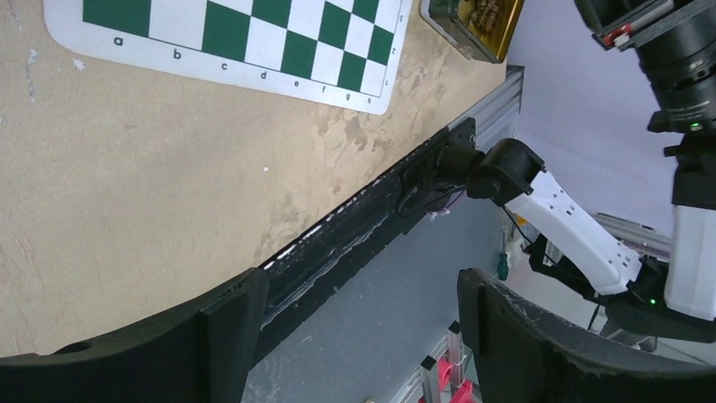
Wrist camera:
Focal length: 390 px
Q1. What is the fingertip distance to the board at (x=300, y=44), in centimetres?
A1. 28.8 centimetres

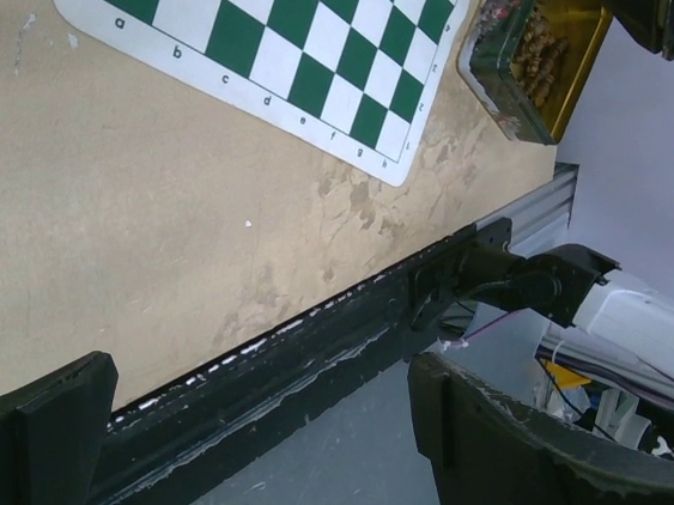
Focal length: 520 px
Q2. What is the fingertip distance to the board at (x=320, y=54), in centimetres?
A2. 30.1 centimetres

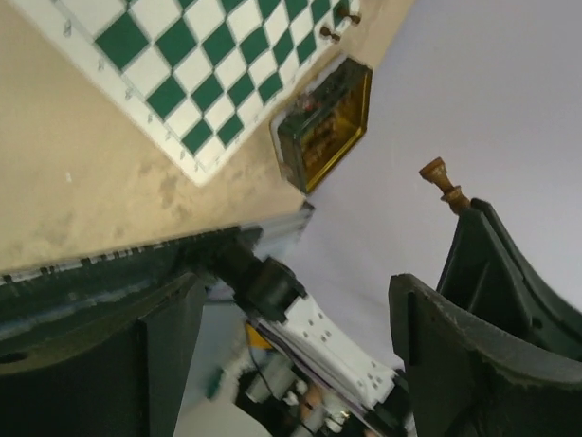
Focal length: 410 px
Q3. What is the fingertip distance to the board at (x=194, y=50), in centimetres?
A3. 30.9 centimetres

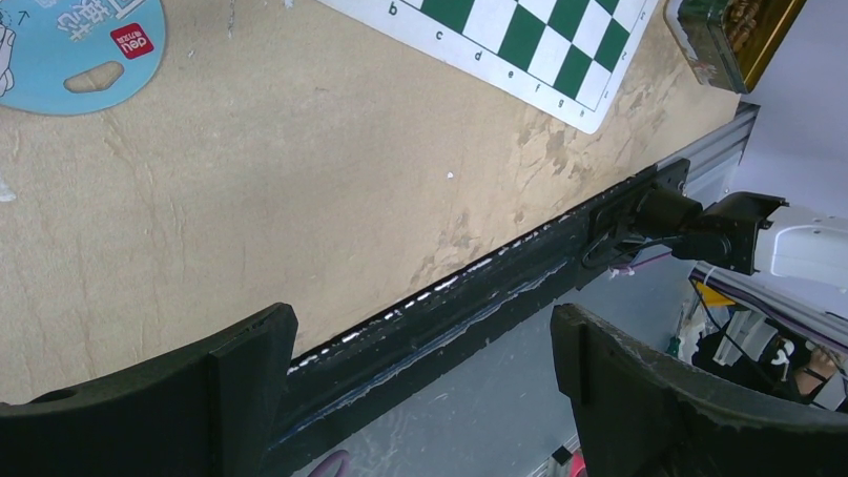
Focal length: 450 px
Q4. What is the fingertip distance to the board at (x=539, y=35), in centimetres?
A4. 27.1 centimetres

